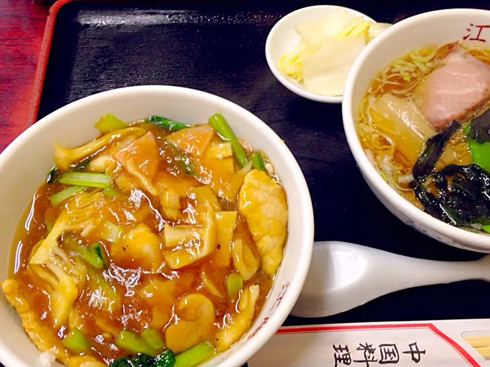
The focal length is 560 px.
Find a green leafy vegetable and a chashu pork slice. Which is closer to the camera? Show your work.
Green leafy vegetable: pixel (137, 366), depth ≈ 26.3 cm
Chashu pork slice: pixel (455, 88), depth ≈ 36.0 cm
Depths: 26.3 < 36.0
Closer to the camera: green leafy vegetable
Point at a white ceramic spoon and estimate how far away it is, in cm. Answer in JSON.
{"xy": [380, 275], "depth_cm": 32.2}
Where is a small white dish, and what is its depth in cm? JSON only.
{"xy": [290, 41], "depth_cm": 42.8}
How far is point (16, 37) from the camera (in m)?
0.419
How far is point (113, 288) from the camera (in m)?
0.272
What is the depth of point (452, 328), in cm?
32.0
